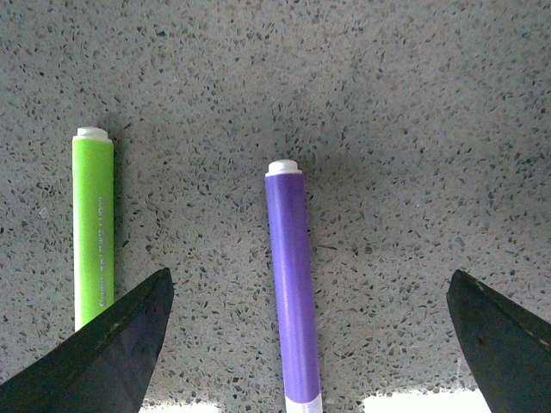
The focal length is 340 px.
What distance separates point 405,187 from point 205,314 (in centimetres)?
10.2

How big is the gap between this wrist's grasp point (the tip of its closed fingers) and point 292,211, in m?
0.04

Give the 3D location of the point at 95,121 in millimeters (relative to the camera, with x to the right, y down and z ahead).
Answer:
(-79, -39, 149)

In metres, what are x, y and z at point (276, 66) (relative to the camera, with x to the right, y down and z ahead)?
(0.001, -0.062, 0.146)

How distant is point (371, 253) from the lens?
14.6 centimetres

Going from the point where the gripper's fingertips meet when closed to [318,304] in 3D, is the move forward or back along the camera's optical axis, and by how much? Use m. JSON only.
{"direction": "forward", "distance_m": 0.046}

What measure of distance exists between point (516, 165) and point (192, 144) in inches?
5.43

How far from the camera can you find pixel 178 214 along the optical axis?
14.9cm

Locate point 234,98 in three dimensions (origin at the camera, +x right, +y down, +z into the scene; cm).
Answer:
(-1.7, -4.8, 14.7)

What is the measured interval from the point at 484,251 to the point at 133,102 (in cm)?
16.3

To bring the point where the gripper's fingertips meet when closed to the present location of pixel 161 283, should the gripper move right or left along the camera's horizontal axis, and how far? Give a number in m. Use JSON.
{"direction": "left", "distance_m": 0.039}

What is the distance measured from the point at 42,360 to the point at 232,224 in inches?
3.59

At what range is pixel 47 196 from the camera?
0.495 feet

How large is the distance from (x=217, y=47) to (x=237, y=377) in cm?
14.3

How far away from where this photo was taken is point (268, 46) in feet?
0.48

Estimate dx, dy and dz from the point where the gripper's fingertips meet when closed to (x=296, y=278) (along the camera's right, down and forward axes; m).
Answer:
(0.000, 0.005, 0.036)

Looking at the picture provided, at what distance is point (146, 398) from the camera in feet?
0.49

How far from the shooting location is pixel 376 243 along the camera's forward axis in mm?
146

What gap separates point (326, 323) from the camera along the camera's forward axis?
0.15 meters

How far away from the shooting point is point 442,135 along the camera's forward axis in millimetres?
144

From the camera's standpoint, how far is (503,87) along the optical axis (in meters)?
0.14

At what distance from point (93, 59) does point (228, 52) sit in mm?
60
